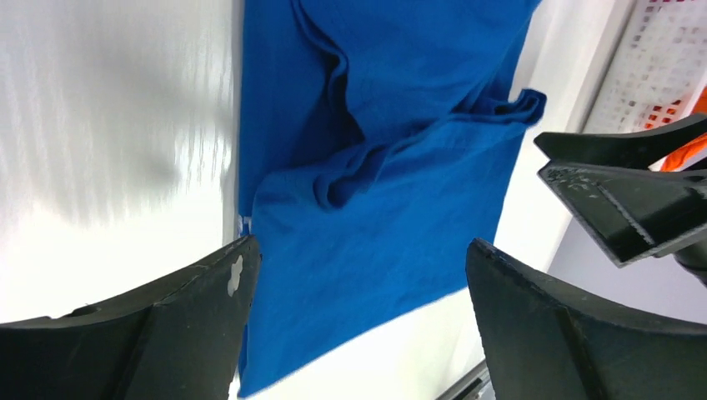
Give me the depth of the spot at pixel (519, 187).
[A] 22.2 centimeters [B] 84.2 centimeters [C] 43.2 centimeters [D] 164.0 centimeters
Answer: [C] 43.2 centimeters
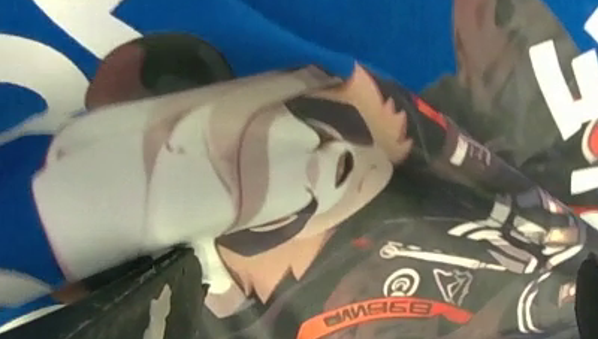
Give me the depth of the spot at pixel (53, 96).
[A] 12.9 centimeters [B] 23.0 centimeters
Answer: [A] 12.9 centimeters
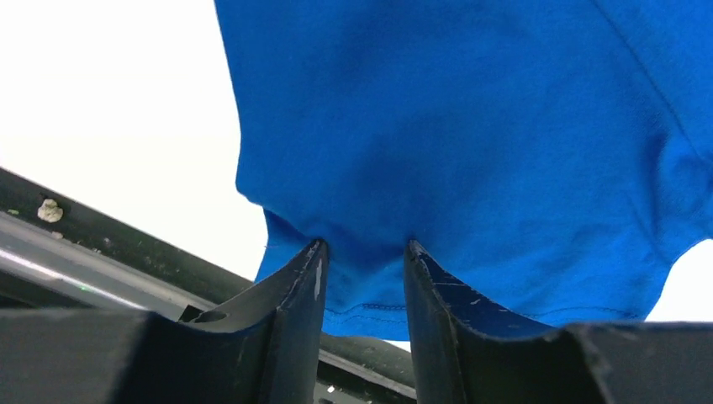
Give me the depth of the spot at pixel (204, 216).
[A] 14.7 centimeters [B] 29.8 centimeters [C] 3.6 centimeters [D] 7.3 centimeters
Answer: [A] 14.7 centimeters
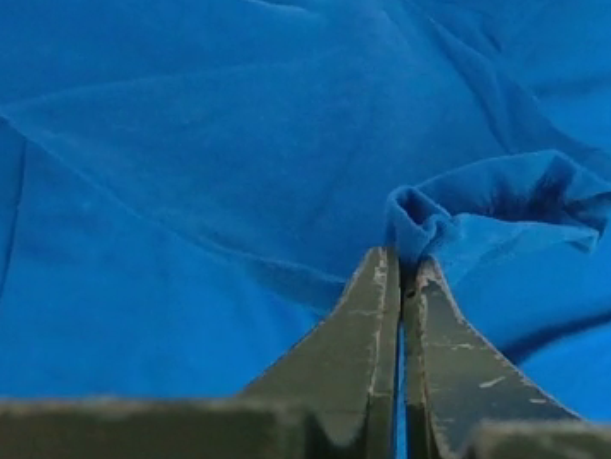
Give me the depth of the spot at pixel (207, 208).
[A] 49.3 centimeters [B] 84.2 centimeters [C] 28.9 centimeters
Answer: [C] 28.9 centimeters
